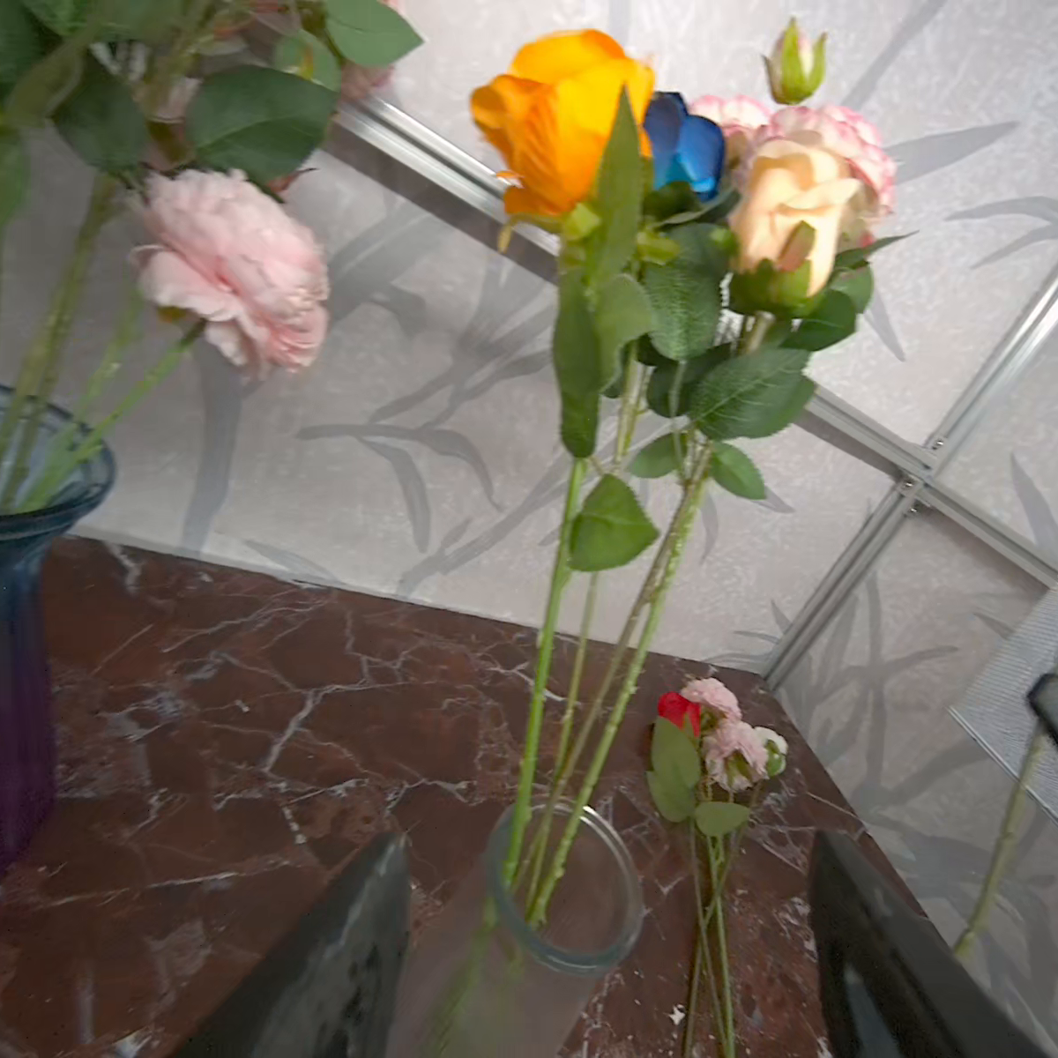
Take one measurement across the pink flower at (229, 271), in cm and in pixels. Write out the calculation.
Physical size ≈ 5.2 cm
Edges: (197, 314), (279, 205)
Size in the image = √((279 − 197)² + (314 − 205)²) = 136 px
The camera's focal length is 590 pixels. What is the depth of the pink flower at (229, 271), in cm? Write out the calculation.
Depth = focal length × physical size ÷ size in the image = 590 × 5.2 ÷ 136 = 22.6 cm
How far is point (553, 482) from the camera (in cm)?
68.0
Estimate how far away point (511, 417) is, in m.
0.624
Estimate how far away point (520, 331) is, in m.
0.582
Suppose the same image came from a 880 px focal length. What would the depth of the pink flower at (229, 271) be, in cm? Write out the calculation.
Depth = focal length × physical size ÷ size in the image = 880 × 5.2 ÷ 136 = 33.6 cm
